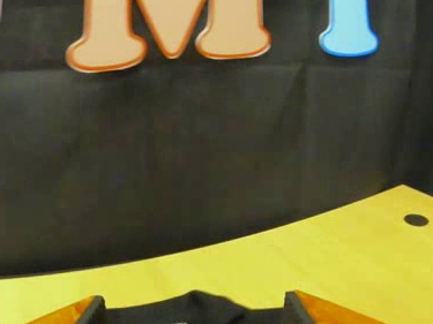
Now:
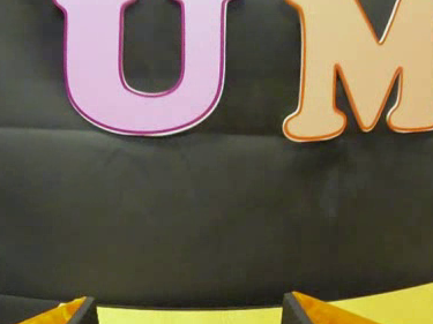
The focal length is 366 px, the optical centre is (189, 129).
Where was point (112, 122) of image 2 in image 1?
out of view
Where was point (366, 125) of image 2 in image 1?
[171, 51]
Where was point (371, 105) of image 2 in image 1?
[175, 29]
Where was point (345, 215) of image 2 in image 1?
[154, 156]
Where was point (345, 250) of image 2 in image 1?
[163, 196]
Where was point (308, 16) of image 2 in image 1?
out of view
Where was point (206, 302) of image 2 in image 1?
[21, 267]
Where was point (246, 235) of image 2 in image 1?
[43, 187]
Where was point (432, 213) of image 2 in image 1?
[262, 150]
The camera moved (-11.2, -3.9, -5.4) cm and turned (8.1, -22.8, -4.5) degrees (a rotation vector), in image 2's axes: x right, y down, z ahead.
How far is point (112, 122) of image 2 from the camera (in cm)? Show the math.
In image 1: out of view, so can't triangulate
Depth by eye ≈ 58.0 cm
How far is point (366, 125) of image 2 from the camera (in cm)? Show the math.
In image 1: (171, 51)
Lens distortion: too large to triangulate
Depth by eye ≈ 56.5 cm
